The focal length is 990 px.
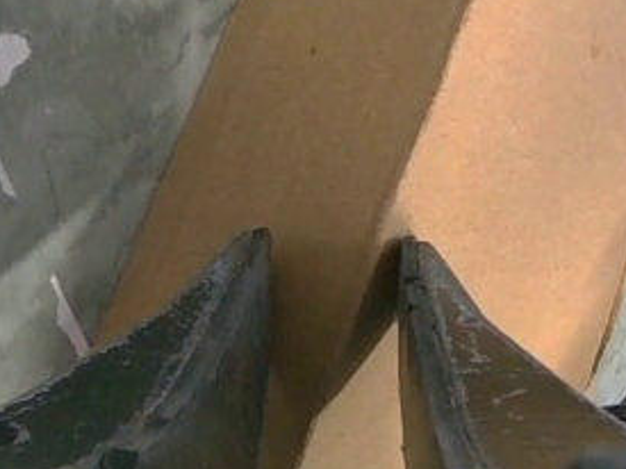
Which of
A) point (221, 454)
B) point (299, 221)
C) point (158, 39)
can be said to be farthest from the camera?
point (158, 39)

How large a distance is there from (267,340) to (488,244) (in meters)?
0.041

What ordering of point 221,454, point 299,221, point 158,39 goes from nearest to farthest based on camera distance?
point 221,454 → point 299,221 → point 158,39

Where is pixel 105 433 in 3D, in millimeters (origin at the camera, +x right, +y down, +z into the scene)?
(-16, 15, 80)

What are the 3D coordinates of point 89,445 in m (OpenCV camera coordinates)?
(-0.017, 0.016, 0.077)

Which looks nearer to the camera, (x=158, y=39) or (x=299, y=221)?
(x=299, y=221)

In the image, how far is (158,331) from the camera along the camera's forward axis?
0.106 metres

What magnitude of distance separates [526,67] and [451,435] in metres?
0.091

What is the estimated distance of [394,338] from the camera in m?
0.148

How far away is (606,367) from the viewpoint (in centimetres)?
36.8

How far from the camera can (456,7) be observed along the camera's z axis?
0.138 metres

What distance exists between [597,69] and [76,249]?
9.8cm

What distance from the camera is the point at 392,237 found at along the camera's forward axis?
13.9 centimetres

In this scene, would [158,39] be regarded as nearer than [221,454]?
No

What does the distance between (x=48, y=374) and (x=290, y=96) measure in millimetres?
62

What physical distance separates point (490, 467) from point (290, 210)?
83mm

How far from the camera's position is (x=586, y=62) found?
0.174 m

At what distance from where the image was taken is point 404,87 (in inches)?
5.49

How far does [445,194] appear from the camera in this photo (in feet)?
0.479

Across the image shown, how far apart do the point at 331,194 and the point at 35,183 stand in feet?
0.157

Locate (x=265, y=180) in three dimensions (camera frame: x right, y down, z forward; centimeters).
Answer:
(-0.7, -0.9, 15.3)

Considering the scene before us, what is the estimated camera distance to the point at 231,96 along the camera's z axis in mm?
165
